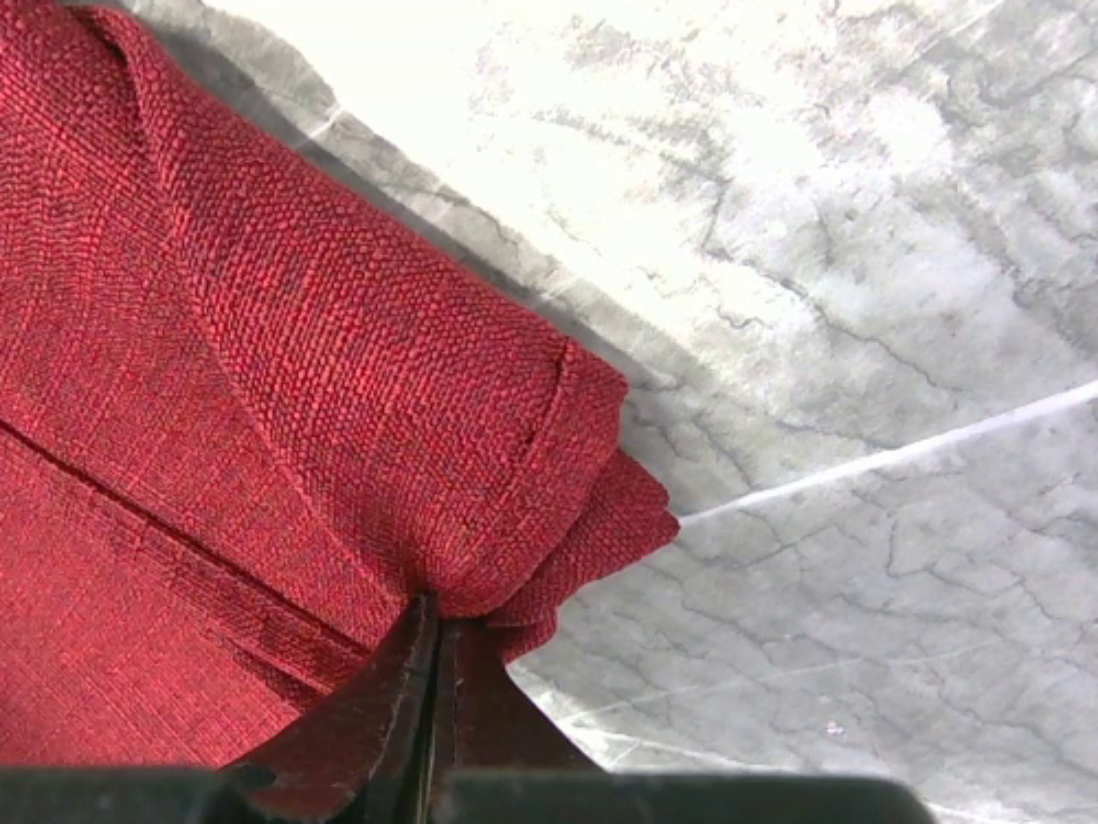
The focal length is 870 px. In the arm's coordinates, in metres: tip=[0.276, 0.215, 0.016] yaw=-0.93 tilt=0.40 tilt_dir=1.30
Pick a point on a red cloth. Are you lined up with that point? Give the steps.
Red cloth: at (132, 420)
Where the gripper would land: (452, 599)
Gap right in the picture ≈ -0.048 m
Gap up in the picture ≈ 0.036 m
Picture right, in the arm's axes = (cos(yaw), sin(yaw)) = (cos(-0.93), sin(-0.93)) = (0.598, -0.802)
Picture up, in the arm's axes = (-sin(yaw), cos(yaw)) = (0.802, 0.598)
Move = gap right · picture right + gap up · picture up = -0.048 · (0.598, -0.802) + 0.036 · (0.802, 0.598) = (0.000, 0.060) m
Goal = tip + move = (0.276, 0.215) + (0.000, 0.060) = (0.276, 0.275) m
Distance to move = √(0.000² + 0.060²) = 0.060 m
Lined up (within 0.02 m)? 0.060 ≥ 0.02, so no
